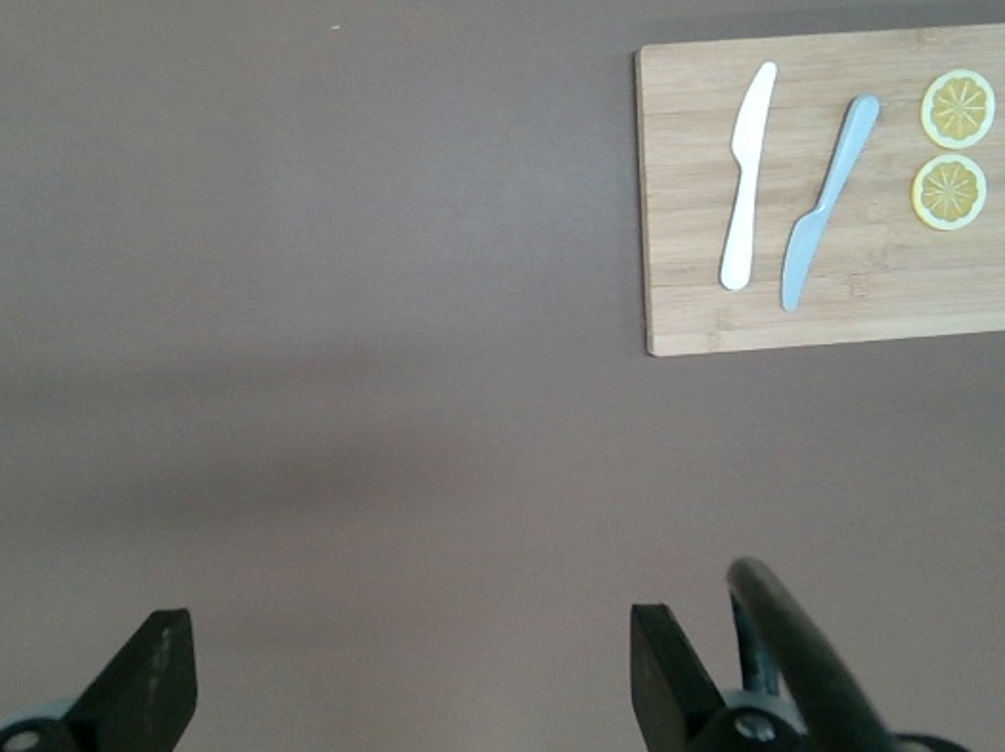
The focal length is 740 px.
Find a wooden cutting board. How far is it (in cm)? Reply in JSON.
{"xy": [887, 276], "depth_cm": 58.2}
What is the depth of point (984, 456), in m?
0.62
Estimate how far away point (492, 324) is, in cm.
59.0
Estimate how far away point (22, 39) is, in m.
0.55
